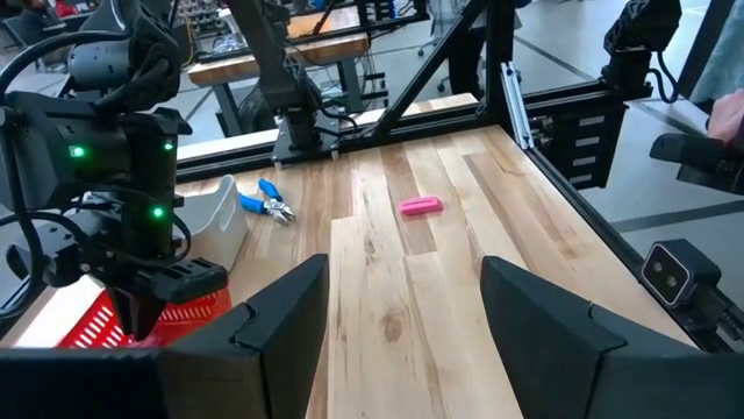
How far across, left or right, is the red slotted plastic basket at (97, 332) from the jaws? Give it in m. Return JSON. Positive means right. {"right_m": -0.300}
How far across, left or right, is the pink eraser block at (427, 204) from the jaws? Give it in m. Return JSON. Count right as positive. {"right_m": 0.063}
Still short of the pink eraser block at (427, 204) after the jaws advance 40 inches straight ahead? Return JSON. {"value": false}
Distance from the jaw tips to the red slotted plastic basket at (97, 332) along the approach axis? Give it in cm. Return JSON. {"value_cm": 22.4}
